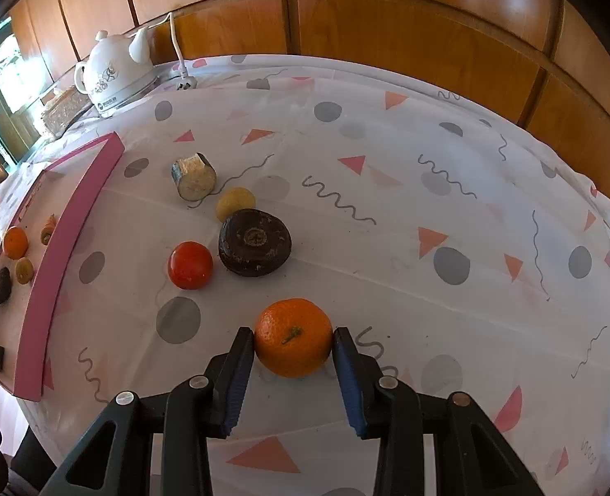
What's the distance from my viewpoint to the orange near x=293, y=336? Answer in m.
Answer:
Roughly 0.103m.
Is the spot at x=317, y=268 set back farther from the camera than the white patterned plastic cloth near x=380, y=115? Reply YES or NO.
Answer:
NO
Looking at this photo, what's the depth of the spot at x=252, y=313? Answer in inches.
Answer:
Around 5.4in.
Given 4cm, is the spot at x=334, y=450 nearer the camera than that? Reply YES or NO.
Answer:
NO
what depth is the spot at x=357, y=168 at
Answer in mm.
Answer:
Its depth is about 206mm.
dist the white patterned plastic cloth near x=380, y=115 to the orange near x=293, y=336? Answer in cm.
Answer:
~23.7cm
